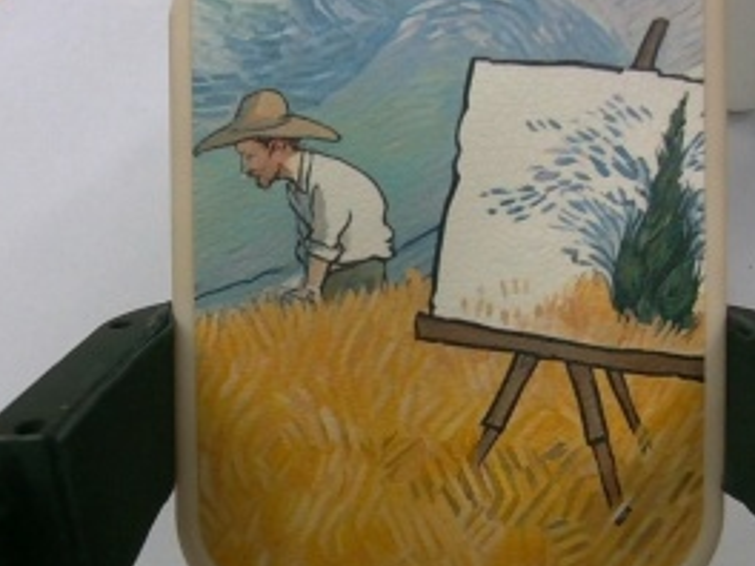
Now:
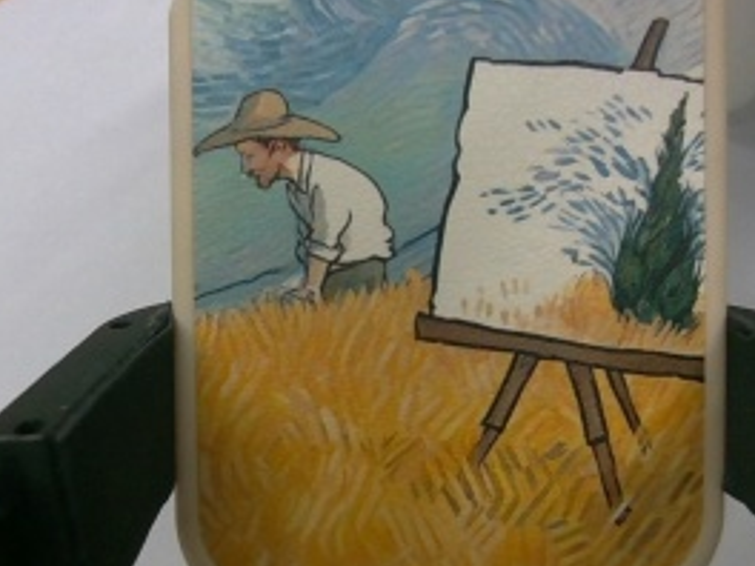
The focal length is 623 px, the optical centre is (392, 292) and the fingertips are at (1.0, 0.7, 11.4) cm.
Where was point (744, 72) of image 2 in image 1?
out of view
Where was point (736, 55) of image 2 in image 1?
[743, 55]
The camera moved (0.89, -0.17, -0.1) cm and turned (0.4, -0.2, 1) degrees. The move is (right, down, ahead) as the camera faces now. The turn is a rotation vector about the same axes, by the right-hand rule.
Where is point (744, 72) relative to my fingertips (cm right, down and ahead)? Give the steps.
In image 1: out of view, so can't triangulate
Depth ≈ 23.1 cm
Right of the camera ≈ 13.2 cm
Down from the camera ≈ -8.2 cm
Offset = (right, down, depth) - fingertips = (13.2, -8.2, 23.1) - (1.0, 0.7, 11.4) = (12.2, -8.9, 11.7) cm
If I closed now, would that point be between the fingertips? no
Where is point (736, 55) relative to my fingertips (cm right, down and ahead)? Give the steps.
In image 1: (743, 55)
Lens distortion: small
Corrected for the turn = (743, 55) rotated by (-0.4, 0.2, -1) degrees = (741, 53)
Parallax in x = 741 - 736 = 5 px, too small to triangulate
Depth ≈ 22.6 cm
Right of the camera ≈ 12.6 cm
Down from the camera ≈ -8.7 cm
Offset = (right, down, depth) - fingertips = (12.6, -8.7, 22.6) - (1.0, 0.7, 11.4) = (11.6, -9.4, 11.2) cm
If I closed now, would that point be between the fingertips? no
